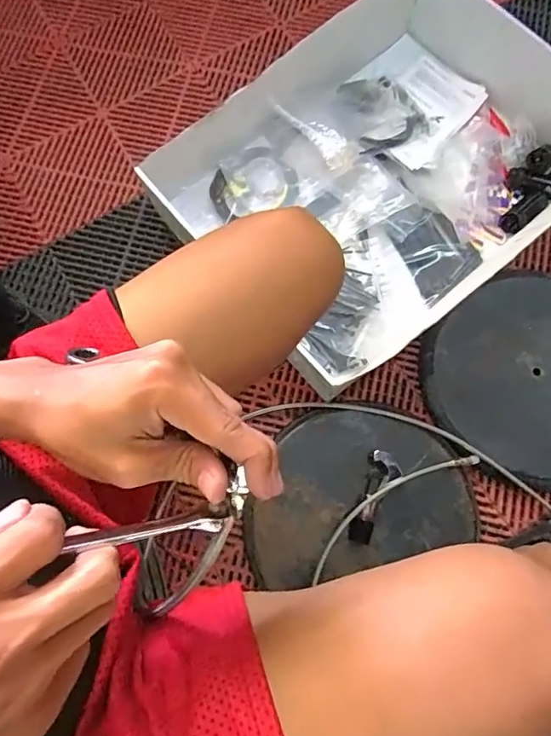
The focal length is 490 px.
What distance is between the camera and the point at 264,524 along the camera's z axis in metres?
0.750

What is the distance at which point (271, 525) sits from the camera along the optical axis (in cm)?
74.9

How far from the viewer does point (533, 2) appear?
0.943 metres

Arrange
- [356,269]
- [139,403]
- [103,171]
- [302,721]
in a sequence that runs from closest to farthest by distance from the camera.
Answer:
[139,403]
[302,721]
[356,269]
[103,171]

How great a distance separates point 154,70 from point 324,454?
2.591ft

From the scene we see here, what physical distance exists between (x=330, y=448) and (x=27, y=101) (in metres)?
0.883

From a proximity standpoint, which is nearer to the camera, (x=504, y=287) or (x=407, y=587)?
(x=407, y=587)

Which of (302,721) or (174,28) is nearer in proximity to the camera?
(302,721)

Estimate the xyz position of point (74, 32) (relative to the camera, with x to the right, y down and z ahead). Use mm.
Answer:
(-403, -673, 944)

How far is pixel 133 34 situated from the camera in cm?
96.4

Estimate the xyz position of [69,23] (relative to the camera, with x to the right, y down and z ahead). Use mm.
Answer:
(-420, -702, 957)

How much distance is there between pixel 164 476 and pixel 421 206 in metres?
0.700

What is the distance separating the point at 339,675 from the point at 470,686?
69 millimetres

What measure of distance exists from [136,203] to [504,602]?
0.805m

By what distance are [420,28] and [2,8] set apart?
34.35 inches

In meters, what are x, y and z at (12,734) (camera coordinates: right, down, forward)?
(-0.098, 0.136, 0.197)

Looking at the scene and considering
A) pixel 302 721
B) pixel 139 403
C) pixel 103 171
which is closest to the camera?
pixel 139 403

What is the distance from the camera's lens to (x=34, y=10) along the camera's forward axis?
1.005m

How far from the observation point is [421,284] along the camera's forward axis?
793 millimetres

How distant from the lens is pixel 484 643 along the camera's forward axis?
0.884ft

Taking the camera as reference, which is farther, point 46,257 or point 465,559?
point 46,257

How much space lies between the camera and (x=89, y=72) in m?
0.966

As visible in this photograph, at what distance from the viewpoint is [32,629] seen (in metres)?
0.197
